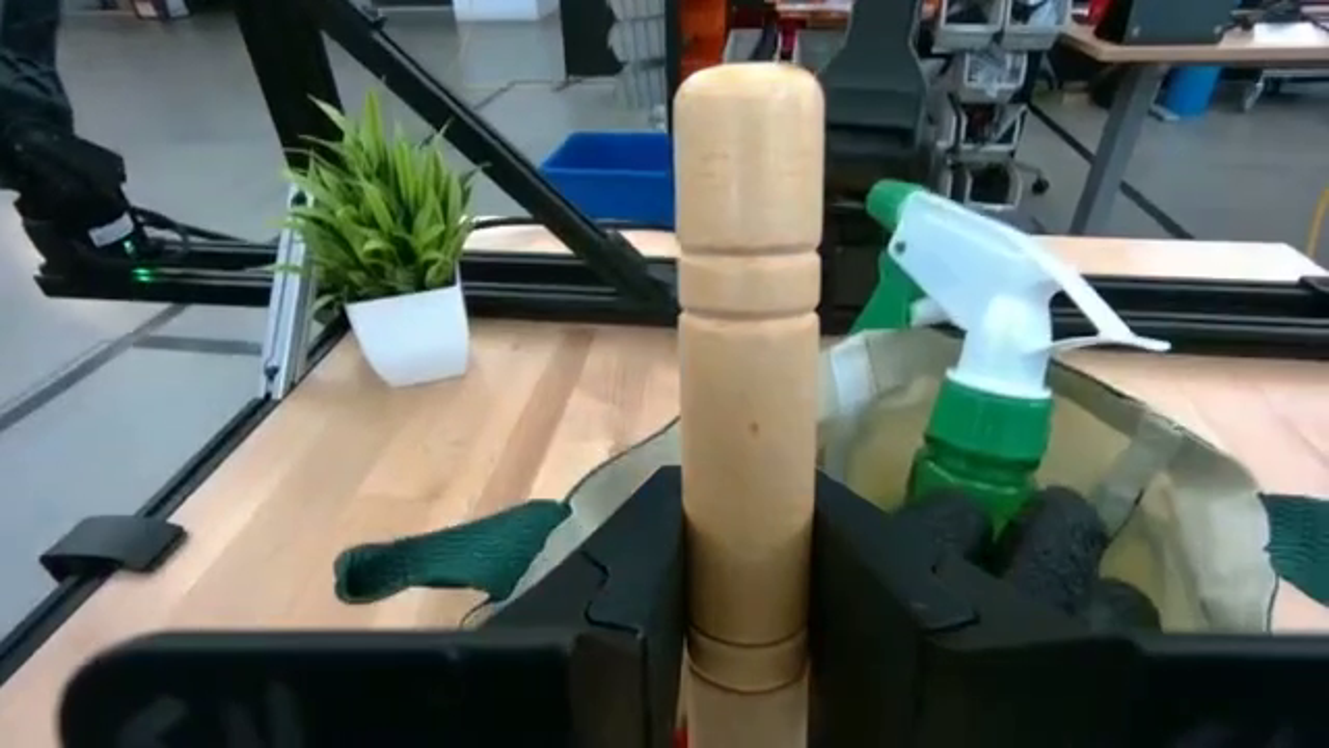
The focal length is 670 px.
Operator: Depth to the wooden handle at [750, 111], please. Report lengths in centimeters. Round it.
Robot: 7 centimeters
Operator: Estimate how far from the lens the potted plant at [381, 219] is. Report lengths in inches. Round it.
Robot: 14 inches
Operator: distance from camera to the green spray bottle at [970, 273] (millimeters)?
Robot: 189 millimeters
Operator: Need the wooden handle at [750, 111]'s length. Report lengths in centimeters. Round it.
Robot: 8 centimeters
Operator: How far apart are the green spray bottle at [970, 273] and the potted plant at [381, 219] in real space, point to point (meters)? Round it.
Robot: 0.30 meters
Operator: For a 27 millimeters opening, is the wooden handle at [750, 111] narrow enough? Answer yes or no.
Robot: yes
